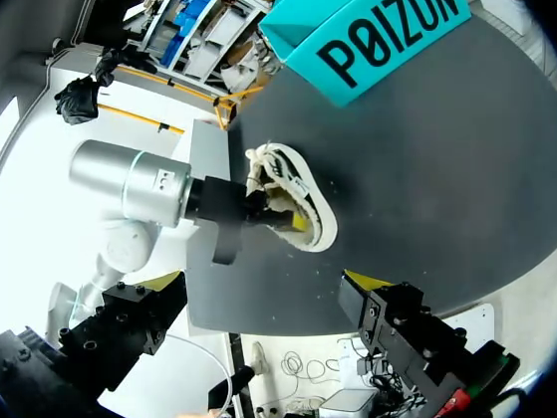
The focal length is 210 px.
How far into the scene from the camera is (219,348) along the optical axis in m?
1.44

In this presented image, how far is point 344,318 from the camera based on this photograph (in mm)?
284

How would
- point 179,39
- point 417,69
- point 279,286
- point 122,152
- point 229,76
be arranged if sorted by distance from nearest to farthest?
point 122,152
point 417,69
point 279,286
point 179,39
point 229,76

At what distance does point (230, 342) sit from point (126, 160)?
180.7cm

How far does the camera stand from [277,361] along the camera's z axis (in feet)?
4.08

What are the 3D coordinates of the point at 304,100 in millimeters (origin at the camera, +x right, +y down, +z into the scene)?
(64, -253, 442)

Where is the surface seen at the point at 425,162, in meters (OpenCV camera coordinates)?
(0.206, -0.061, 0.234)

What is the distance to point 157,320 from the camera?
74 mm

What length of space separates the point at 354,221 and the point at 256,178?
0.19 meters

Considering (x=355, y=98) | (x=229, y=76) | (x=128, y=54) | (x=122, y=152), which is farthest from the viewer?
(x=229, y=76)

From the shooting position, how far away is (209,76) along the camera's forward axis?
88.02 inches

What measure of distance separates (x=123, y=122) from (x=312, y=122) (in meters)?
2.00

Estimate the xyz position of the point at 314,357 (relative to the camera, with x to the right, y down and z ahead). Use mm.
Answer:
(237, 921, 1051)

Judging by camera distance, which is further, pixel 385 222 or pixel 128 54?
pixel 128 54

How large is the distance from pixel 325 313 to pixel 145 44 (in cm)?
275.1

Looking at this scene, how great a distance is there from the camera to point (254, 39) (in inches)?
67.72

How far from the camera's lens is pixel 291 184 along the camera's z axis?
324 mm

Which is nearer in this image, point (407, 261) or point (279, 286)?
point (407, 261)

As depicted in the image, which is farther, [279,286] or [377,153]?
[279,286]

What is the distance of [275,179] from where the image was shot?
337 millimetres

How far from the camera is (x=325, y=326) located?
30.3 cm

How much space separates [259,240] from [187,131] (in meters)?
0.49

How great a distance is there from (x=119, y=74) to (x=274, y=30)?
7.108ft
